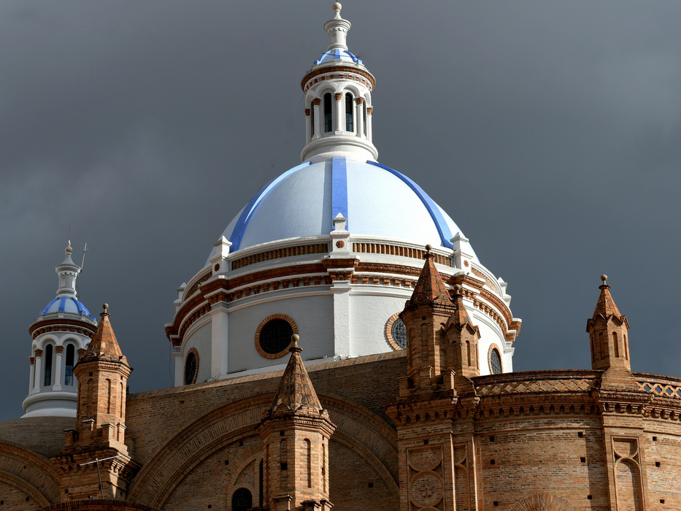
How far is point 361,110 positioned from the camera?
52.6 meters

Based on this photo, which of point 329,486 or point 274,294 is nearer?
point 329,486

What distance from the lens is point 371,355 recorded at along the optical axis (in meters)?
40.1

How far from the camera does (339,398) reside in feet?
123

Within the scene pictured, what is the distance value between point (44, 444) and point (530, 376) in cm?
1527

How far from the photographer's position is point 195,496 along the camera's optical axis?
38.4 meters

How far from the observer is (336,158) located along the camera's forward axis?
4997 cm

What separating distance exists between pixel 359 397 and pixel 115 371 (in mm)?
6748

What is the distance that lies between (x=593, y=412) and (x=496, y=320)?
40.0ft

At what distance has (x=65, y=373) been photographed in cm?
5776

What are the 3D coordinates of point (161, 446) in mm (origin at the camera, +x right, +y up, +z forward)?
(-4920, -5258, 39083)

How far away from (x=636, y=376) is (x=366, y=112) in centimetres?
1976

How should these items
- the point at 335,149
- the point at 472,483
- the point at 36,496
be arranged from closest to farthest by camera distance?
the point at 472,483, the point at 36,496, the point at 335,149

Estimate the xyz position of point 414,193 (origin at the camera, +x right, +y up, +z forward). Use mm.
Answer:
(2530, 2147, 49275)

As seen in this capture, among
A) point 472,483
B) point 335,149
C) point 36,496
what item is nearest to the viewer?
point 472,483

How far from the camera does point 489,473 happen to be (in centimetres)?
3512

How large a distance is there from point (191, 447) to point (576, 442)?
1047cm

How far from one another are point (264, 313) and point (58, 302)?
56.2 feet

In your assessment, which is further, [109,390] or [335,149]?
[335,149]

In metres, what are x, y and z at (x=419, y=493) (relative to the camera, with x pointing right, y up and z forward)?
(1.91, -5.77, 34.80)

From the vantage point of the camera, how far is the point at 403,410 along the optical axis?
35592mm

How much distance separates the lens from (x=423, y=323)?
3662 cm

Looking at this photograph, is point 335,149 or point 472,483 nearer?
point 472,483
